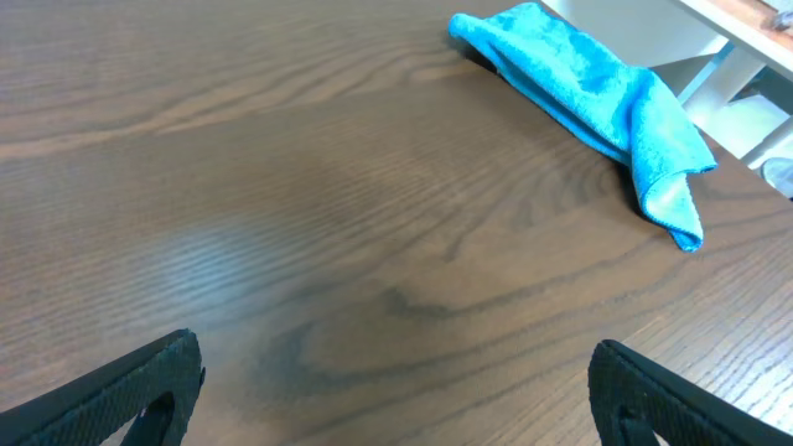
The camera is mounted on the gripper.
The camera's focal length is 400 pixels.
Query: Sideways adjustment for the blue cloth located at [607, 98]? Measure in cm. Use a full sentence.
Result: The arm's lateral step to align the jaws with the blue cloth is 19.6 cm to the right.
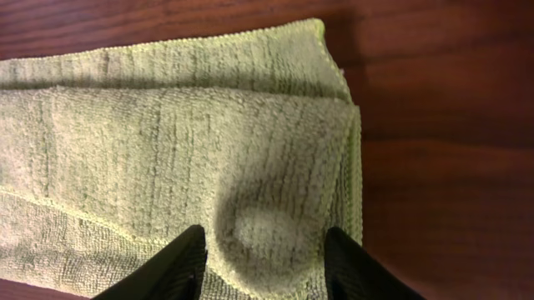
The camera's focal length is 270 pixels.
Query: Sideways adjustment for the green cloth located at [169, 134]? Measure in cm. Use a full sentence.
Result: The arm's lateral step to align the jaws with the green cloth is 4.1 cm to the left.
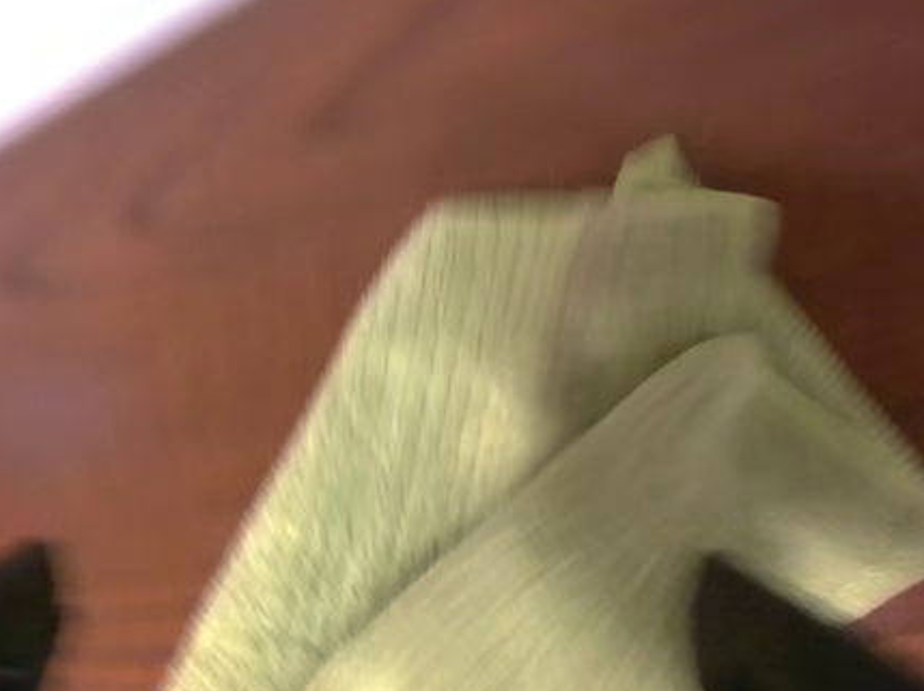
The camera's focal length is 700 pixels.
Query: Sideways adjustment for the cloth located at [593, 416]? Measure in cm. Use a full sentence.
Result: The arm's lateral step to align the jaws with the cloth located at [593, 416] is 6.5 cm to the right.
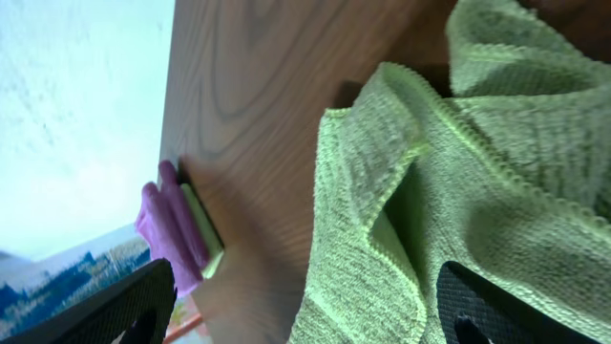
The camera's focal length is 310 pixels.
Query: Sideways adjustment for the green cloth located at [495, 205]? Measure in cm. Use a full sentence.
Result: The arm's lateral step to align the jaws with the green cloth located at [495, 205] is 6.0 cm to the right.
